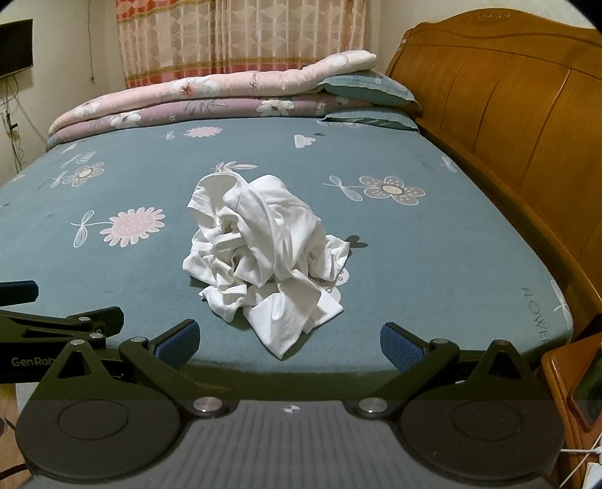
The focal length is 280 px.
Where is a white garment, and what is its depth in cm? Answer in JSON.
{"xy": [263, 256], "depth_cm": 32.9}
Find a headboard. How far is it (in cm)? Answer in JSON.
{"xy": [507, 124], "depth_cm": 53.1}
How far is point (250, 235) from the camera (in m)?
0.327
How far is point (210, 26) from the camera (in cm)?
178.6
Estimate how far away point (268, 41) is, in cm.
192.7
